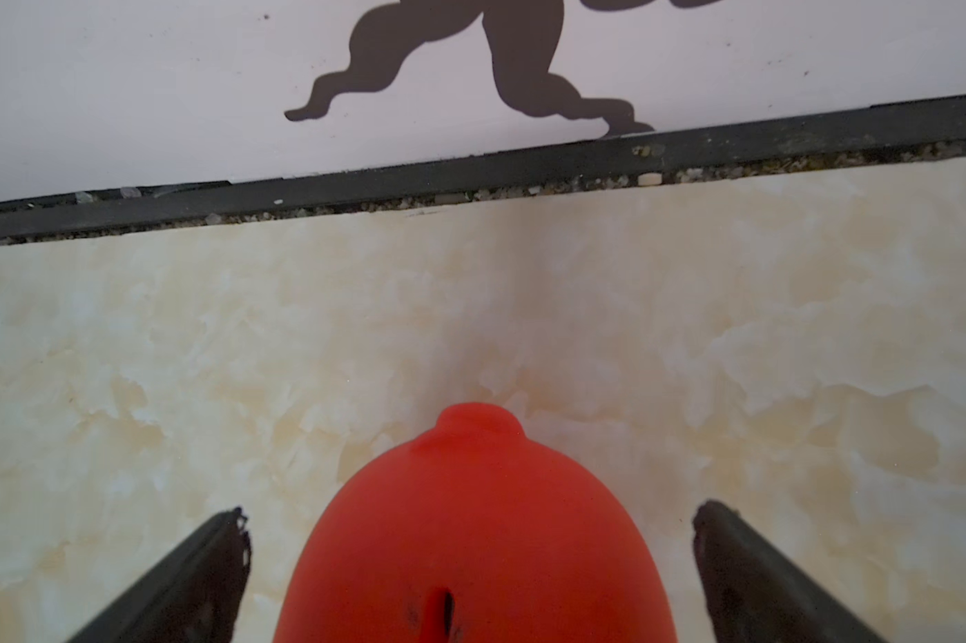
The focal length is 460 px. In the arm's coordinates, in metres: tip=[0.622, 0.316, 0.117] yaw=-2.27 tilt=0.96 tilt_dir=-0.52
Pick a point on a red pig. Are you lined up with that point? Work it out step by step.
Red pig: pixel (470, 538)
Going straight down, the gripper lands at: (471, 536)
Gap right in the image ≈ 0.000 m
Gap up in the image ≈ 0.000 m
Image right, in the arm's axes = (cos(yaw), sin(yaw)) = (cos(-2.27), sin(-2.27)) = (-0.644, -0.765)
Image up, in the arm's axes = (-sin(yaw), cos(yaw)) = (0.765, -0.644)
Move = gap right × image right + gap up × image up = 0.000 × (-0.644, -0.765) + 0.000 × (0.765, -0.644) = (0.000, 0.000) m
Goal = tip + move = (0.622, 0.316) + (0.000, 0.000) = (0.622, 0.316) m
Length of the move = √(0.000² + 0.000²) = 0.000 m
Lined up (within 0.02 m)? 0.000 < 0.02, so yes
